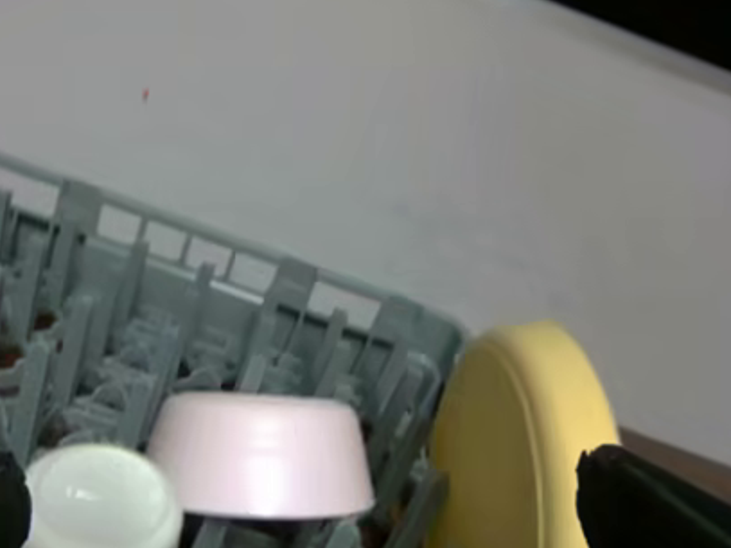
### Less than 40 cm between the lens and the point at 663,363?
No.

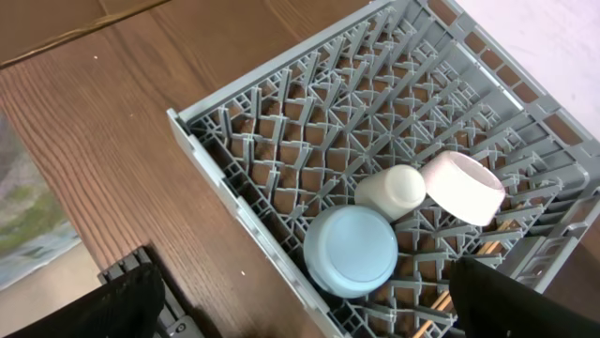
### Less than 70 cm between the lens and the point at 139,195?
Yes.

